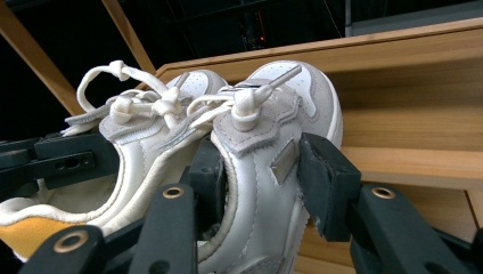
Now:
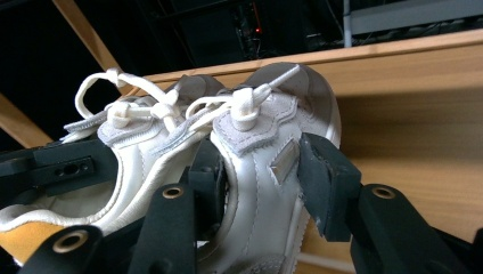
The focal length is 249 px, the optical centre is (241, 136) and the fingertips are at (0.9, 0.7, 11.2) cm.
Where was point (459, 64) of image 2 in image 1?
[441, 46]
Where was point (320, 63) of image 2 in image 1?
[323, 49]
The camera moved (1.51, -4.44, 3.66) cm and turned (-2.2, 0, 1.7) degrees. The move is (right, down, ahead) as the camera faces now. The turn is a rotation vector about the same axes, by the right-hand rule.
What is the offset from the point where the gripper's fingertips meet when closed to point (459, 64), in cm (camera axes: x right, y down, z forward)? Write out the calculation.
Same point in image 1: (441, 46)
Lens distortion: small
Without the rotation = (441, 46) rotated by (2.2, 0, -1.7) degrees = (441, 29)
Disparity in y = 29 - 64 = -35 px
Pixels from centre = 29 - 136 = -107 px
Depth = (focal length × move down - pixels from centre × move ahead) / disparity = (249 × (-4.44) - (-107) × 3.66) / (-35) = (-1105.56 - (-391.62)) / (-35) = -713.94 / (-35) = 20.4 cm
Right of the camera ≈ 18.1 cm
Down from the camera ≈ -6.0 cm
Offset = (right, down, depth) - fingertips = (18.1, -6.0, 20.4) - (0.9, 0.7, 11.2) = (17.2, -6.7, 9.2) cm
Would closing now pinch that exact spot? no
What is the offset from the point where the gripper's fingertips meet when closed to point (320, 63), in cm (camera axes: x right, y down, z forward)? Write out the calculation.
Same point in image 1: (323, 49)
Lens distortion: small
Without the rotation = (323, 49) rotated by (2.2, 0, -1.7) degrees = (321, 36)
Disparity in y = 36 - 63 = -27 px
Pixels from centre = 36 - 136 = -100 px
Depth = (focal length × move down - pixels from centre × move ahead) / disparity = (249 × (-4.44) - (-100) × 3.66) / (-27) = (-1105.56 - (-366)) / (-27) = -739.56 / (-27) = 27.4 cm
Right of the camera ≈ 8.8 cm
Down from the camera ≈ -8.1 cm
Offset = (right, down, depth) - fingertips = (8.8, -8.1, 27.4) - (0.9, 0.7, 11.2) = (7.9, -8.8, 16.2) cm
Would closing now pinch that exact spot? no
